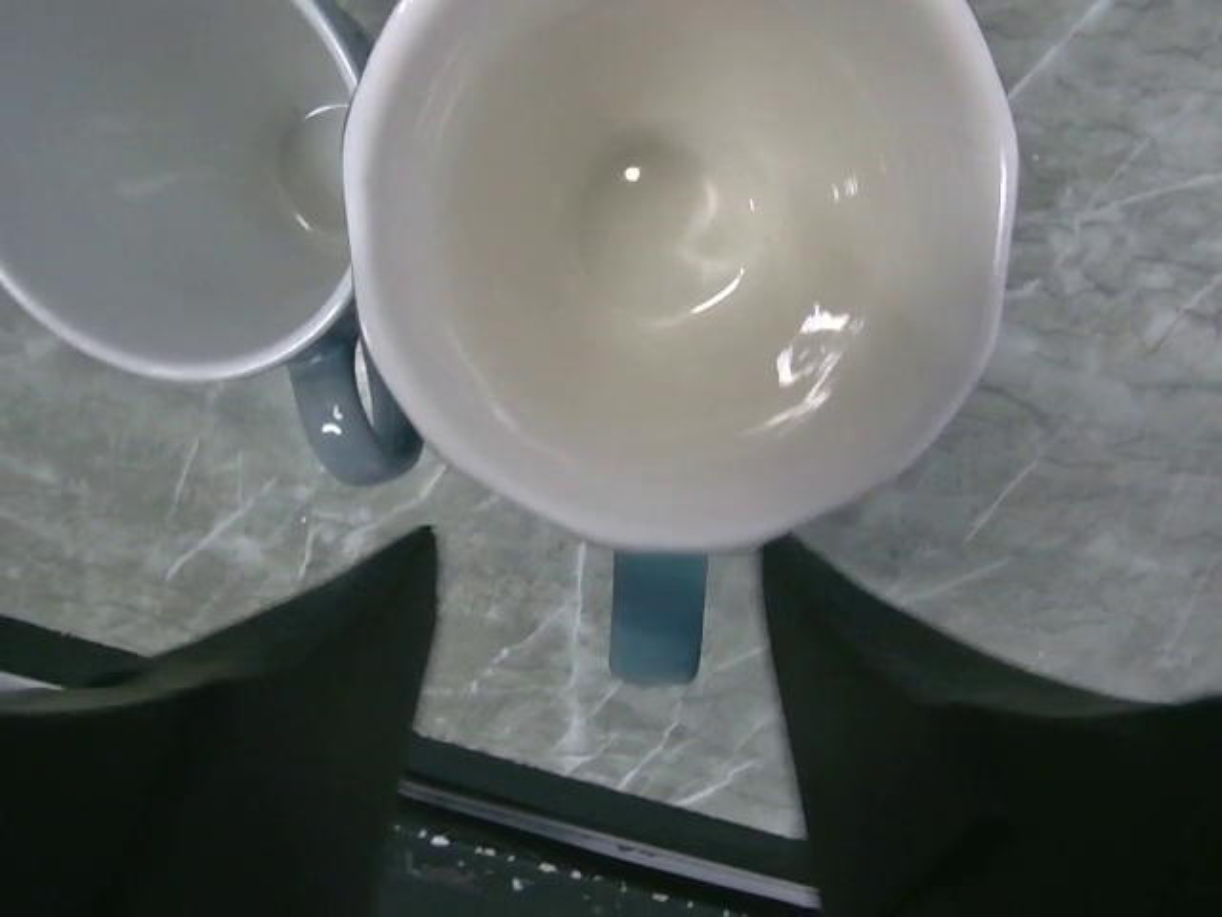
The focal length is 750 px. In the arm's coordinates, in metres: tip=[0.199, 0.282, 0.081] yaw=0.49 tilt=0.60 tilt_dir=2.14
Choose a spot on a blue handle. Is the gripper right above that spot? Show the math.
Blue handle: at (655, 587)
Spot straight below the gripper: (623, 450)
Offset right in the image ≈ 0.012 m
Offset up in the image ≈ 0.007 m, ignoring height (the point only appears below the landing spot because of the viewpoint)
Image right, in the arm's axes = (cos(yaw), sin(yaw)) = (cos(0.49), sin(0.49)) = (0.882, 0.471)
Image up, in the arm's axes = (-sin(yaw), cos(yaw)) = (-0.471, 0.882)
Move = offset right × image right + offset up × image up = 0.012 × (0.882, 0.471) + 0.007 × (-0.471, 0.882) = (0.007, 0.012) m
Target = tip + move = (0.199, 0.282) + (0.007, 0.012) = (0.206, 0.294) m
Length of the move = √(0.007² + 0.012²) = 0.014 m
Lined up (within 0.02 m)? 0.014 < 0.02, so yes
